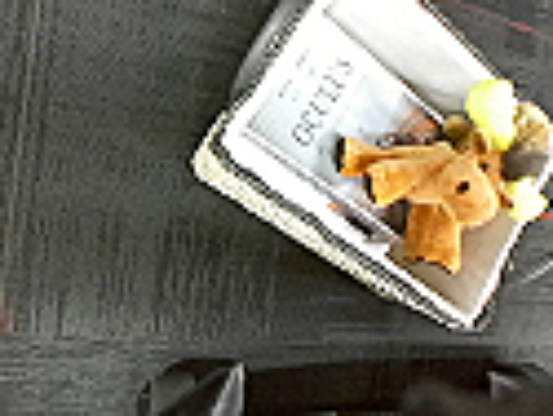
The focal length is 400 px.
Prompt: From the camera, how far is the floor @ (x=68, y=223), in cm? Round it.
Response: Around 50 centimetres

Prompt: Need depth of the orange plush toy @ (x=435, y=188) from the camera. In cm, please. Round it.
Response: Around 42 centimetres

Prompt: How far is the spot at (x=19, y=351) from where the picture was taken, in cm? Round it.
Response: Around 48 centimetres

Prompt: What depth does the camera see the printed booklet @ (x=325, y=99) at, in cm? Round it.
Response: Around 48 centimetres

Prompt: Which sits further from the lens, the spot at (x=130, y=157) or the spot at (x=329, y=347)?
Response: The spot at (x=329, y=347)

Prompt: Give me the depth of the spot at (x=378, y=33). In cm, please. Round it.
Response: Around 50 centimetres

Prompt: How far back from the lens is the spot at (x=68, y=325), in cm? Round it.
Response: Around 50 centimetres

